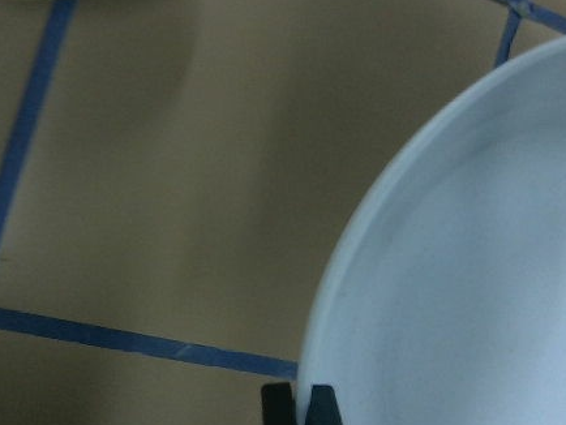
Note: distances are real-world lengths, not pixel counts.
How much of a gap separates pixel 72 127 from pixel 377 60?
16.8 centimetres

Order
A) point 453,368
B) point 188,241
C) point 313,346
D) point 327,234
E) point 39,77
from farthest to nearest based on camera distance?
1. point 327,234
2. point 188,241
3. point 39,77
4. point 453,368
5. point 313,346

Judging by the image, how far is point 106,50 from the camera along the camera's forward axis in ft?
0.954

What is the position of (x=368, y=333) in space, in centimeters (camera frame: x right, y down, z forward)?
(2.7, 3.8, 19.5)

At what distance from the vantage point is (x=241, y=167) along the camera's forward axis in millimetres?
317

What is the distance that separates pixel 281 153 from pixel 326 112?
1.35 inches

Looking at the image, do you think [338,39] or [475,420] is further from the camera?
[338,39]

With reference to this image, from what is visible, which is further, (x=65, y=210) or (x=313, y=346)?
(x=65, y=210)

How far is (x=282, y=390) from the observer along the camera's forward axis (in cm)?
15.6

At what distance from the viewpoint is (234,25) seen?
1.019 ft

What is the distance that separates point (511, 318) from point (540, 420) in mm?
39

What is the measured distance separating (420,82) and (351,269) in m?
0.194

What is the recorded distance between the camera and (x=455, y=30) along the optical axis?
35.3 centimetres

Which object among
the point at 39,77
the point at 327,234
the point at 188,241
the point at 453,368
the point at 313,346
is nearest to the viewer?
the point at 313,346

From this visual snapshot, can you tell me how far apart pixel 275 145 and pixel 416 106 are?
0.087 meters

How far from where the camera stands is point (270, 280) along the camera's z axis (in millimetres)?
327

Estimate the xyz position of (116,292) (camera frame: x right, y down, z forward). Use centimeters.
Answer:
(-8.4, 4.0, 30.0)

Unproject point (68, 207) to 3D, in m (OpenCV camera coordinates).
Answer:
(-0.105, -0.002, 0.290)

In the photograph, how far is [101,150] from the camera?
29.3cm

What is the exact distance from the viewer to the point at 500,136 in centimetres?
19.9

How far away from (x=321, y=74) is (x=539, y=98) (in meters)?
0.149

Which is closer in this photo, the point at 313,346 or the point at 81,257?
the point at 313,346

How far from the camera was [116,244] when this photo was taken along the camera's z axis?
0.981 ft
